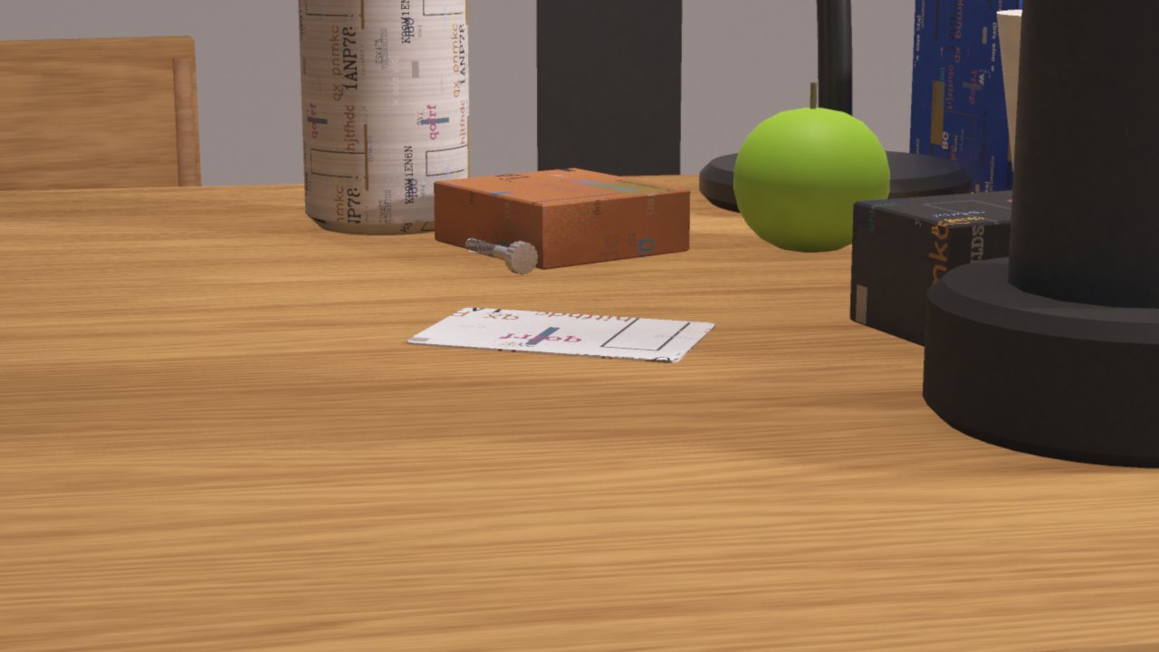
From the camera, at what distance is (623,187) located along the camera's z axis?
0.707 m

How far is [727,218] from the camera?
789 mm

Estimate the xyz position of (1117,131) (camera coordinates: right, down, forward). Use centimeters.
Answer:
(12.8, -4.6, 42.6)

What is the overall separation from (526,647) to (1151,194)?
0.661ft

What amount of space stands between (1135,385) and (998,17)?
389mm

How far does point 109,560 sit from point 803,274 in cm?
35.4

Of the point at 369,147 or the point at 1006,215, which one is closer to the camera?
the point at 1006,215

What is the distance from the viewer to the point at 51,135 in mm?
2591

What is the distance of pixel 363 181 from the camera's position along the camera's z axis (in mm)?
736

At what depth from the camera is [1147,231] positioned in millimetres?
429

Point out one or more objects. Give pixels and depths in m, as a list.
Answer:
- bolt (512, 255): 0.657 m

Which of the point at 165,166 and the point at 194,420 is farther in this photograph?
the point at 165,166

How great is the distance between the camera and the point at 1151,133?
42.4 centimetres

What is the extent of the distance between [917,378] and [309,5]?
0.338 m

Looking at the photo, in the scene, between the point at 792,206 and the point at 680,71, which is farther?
the point at 680,71

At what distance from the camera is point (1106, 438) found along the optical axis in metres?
0.421

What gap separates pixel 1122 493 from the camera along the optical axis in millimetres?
405

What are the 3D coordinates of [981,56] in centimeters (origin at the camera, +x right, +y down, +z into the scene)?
(19.0, -12.7, 84.9)
